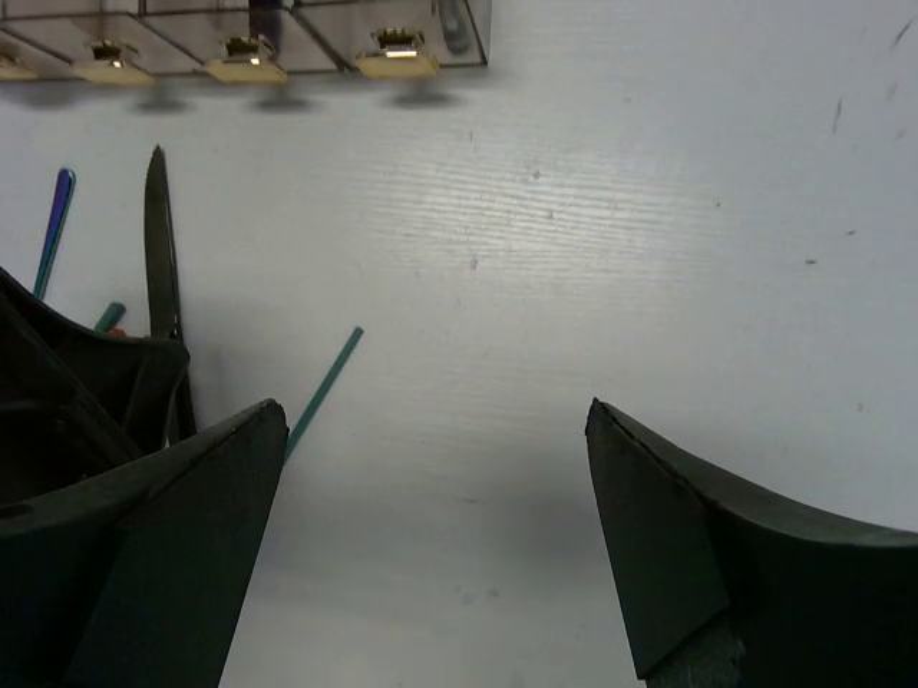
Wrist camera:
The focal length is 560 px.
In this image, the teal stick at column 339, row 364 sits on the gripper's left.
To bring the tool in line with the black knife at column 158, row 214, nudge it left.
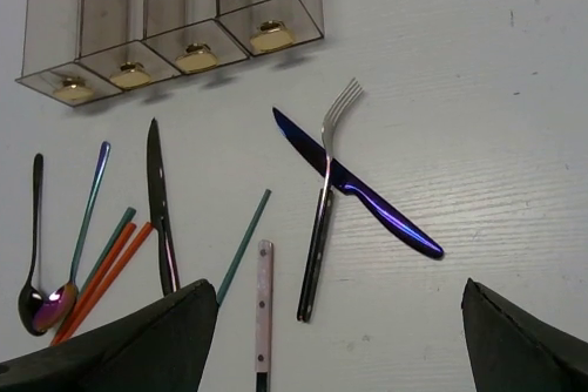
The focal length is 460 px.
In this image, the iridescent spoon at column 61, row 301 sits on the gripper's left.
To bring the tool in line with the teal chopstick at column 265, row 197, nudge it left.
